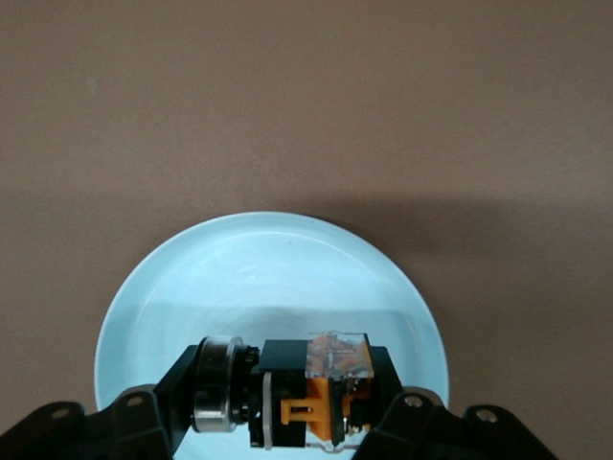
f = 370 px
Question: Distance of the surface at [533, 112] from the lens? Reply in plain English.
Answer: The surface at [533, 112] sits about 19.1 cm away.

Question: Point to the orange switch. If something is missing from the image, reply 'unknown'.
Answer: [316, 393]

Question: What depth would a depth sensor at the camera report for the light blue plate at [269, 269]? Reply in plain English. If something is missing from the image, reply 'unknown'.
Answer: Roughly 20.2 cm.

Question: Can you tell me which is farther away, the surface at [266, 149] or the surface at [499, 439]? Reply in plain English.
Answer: The surface at [266, 149], by depth.

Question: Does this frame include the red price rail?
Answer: no

